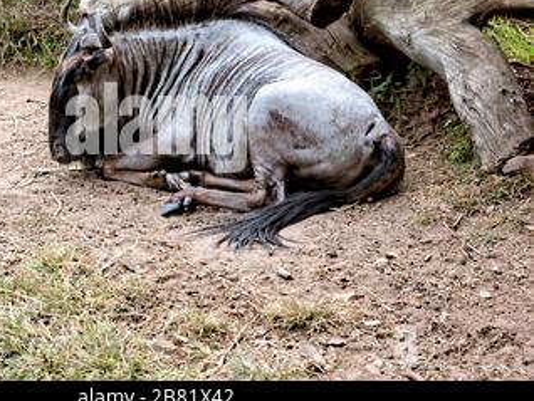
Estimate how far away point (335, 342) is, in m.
6.343
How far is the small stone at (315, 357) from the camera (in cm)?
617.1
